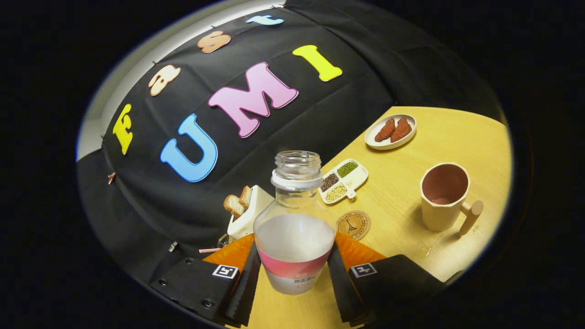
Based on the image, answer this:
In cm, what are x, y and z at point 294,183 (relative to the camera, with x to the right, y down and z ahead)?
(-0.1, 0.9, 8.7)

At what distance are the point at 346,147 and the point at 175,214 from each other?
105.0 cm

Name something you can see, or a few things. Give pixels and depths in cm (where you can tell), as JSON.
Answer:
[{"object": "coaster", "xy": [353, 224], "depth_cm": 30.0}, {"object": "cup", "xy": [444, 196]}, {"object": "white box", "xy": [249, 214], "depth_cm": 32.5}, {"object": "bottle", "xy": [294, 229], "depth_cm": 9.1}, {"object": "plate", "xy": [390, 133], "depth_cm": 44.4}]

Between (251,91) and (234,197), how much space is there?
54.0 cm

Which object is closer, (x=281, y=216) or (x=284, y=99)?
(x=281, y=216)

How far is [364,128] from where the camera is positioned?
729 millimetres

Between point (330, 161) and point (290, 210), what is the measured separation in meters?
0.614

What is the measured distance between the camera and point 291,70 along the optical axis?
0.585m

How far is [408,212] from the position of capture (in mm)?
228

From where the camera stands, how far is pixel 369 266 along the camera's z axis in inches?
2.53

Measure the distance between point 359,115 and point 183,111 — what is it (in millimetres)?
927

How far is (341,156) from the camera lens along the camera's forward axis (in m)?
0.647

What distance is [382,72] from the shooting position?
64.0 cm

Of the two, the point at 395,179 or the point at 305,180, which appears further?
the point at 395,179

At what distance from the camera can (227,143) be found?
62.1 centimetres

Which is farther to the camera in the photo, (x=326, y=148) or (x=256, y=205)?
(x=326, y=148)

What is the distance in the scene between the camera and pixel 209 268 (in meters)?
0.061

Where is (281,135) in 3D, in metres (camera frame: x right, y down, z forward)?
(-0.068, -0.180, 0.658)
